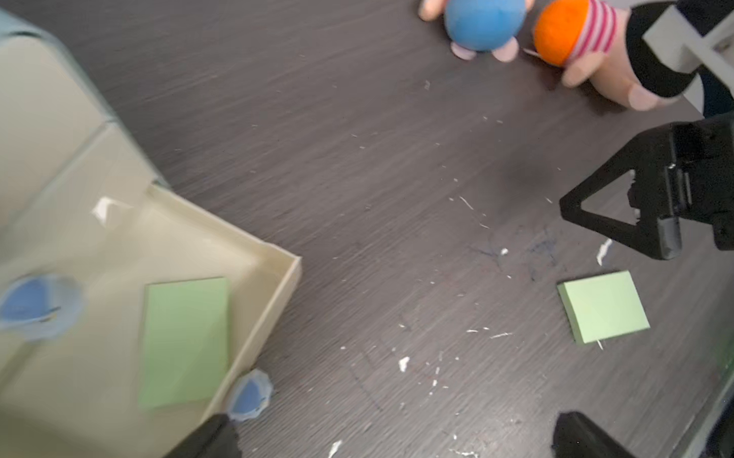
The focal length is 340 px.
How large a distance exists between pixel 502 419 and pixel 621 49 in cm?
39.6

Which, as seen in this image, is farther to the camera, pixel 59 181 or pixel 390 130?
pixel 390 130

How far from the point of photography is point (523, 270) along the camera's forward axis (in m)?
0.313

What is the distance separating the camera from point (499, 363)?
276 millimetres

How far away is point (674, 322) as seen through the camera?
0.317 m

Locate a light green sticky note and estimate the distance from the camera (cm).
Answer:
(184,342), 24.6 cm

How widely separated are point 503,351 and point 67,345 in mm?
322

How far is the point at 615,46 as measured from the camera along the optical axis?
372 mm

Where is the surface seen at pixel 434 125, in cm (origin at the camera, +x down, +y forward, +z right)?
(-10.3, 36.2, 7.3)

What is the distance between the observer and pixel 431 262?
0.991 ft

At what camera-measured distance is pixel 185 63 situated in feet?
1.129

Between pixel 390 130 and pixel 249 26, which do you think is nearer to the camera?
pixel 390 130

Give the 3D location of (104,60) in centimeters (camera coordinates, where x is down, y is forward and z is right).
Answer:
(-14.3, 33.2, -23.7)

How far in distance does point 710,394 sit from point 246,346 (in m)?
0.414

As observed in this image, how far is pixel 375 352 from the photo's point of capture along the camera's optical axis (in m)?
0.266

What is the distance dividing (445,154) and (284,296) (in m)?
0.210

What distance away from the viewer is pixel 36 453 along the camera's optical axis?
217 mm
